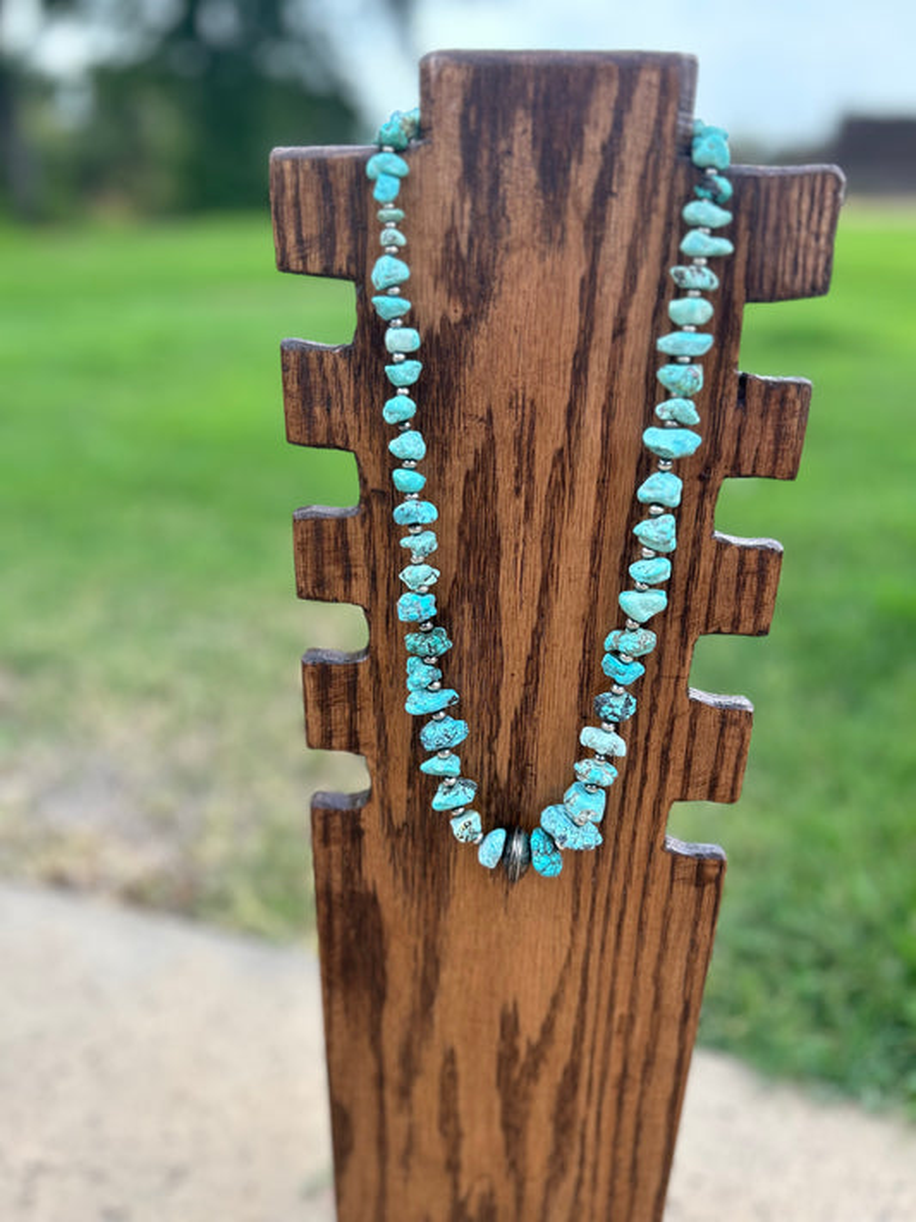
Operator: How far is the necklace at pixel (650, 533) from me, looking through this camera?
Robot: 0.479 m.
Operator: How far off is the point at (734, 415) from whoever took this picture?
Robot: 0.477 m.
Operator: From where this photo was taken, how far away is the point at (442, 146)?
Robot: 0.461 m.
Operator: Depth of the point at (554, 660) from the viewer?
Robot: 0.522 m.
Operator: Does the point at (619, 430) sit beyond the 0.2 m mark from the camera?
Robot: Yes.
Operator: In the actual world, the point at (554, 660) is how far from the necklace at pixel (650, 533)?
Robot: 0.066 m.
